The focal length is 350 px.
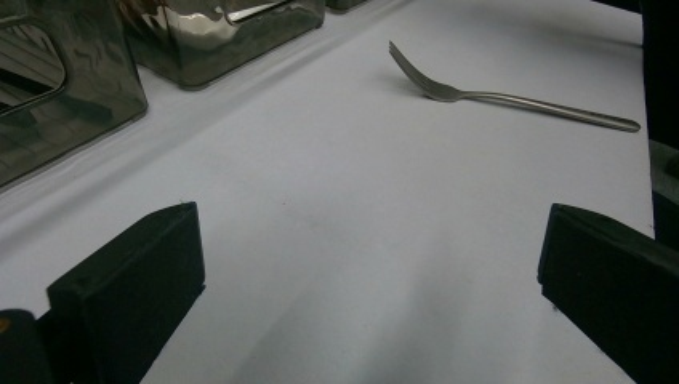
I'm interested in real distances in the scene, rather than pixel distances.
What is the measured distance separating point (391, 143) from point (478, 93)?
0.091 metres

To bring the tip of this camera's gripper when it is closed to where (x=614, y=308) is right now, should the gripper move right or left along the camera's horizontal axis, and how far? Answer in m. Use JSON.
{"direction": "right", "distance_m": 0.043}

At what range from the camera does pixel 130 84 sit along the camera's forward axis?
0.177m

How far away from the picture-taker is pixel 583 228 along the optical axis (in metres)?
0.072

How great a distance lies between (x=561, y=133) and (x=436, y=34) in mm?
147

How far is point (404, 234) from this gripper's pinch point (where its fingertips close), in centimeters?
5.4

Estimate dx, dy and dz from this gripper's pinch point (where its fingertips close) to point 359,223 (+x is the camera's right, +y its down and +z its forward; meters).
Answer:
(0.000, 0.007, 0.050)

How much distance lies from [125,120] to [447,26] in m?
0.290

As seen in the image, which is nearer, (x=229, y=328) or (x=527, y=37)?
(x=229, y=328)

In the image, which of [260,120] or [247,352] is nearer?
[247,352]

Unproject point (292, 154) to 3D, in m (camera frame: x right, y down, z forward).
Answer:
(-0.026, -0.020, 0.188)

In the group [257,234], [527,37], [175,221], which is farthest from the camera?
[527,37]

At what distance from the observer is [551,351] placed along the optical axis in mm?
134

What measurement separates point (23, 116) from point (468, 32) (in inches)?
13.24

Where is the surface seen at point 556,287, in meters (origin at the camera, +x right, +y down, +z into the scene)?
(0.049, 0.022, 0.078)

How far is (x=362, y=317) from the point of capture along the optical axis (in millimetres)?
133

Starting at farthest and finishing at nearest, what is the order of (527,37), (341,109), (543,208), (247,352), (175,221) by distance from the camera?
(527,37)
(341,109)
(543,208)
(247,352)
(175,221)

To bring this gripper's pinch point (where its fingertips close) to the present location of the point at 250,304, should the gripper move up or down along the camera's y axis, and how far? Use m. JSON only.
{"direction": "down", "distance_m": 0.035}

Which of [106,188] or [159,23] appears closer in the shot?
[106,188]

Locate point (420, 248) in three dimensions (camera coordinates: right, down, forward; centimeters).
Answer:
(3.7, 2.6, 15.8)

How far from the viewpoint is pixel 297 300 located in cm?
13.5

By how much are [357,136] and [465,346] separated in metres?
0.123

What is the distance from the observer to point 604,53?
1.097 ft

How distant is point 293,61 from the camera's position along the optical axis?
0.830 feet

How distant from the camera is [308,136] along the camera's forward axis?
20.0cm

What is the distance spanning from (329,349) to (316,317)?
1.2cm

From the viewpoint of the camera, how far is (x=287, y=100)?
0.724 ft
